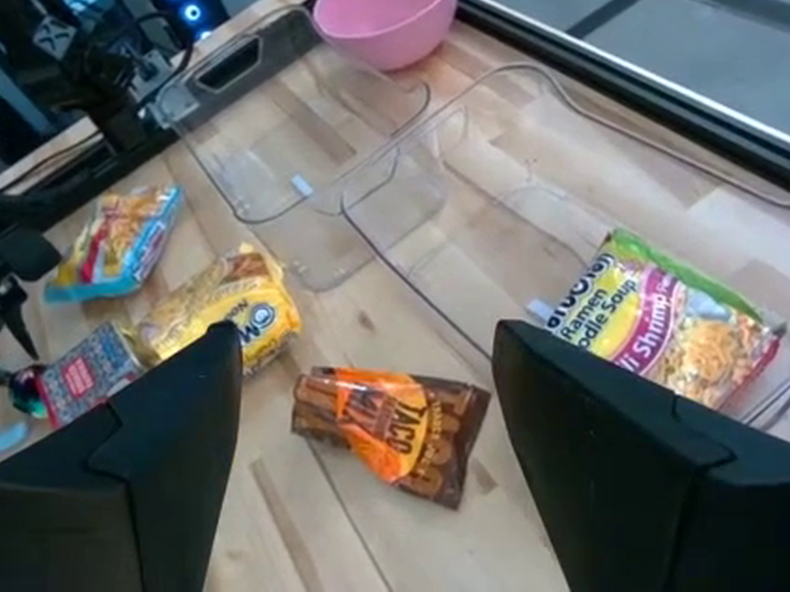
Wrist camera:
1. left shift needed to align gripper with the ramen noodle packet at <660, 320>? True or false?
false
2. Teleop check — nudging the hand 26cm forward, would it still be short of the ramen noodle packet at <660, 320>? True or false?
false
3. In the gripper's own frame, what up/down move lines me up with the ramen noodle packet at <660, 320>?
9.4cm down
